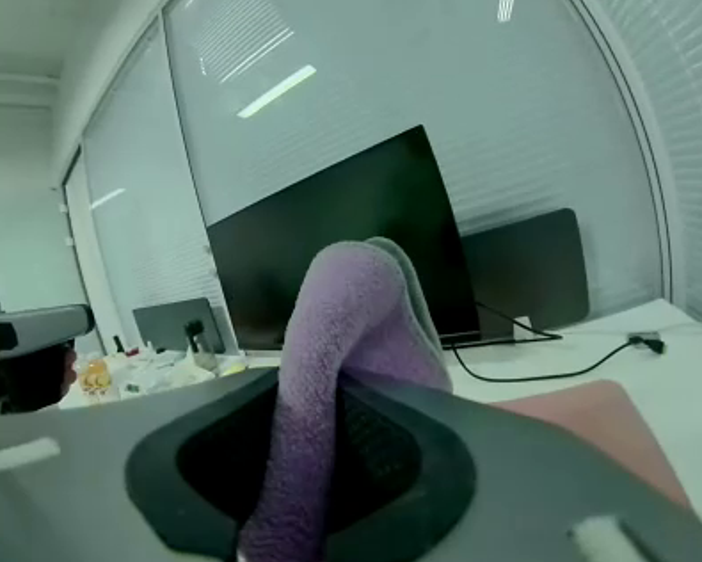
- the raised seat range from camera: not in this picture
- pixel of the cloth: (331, 385)
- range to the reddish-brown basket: not in the image
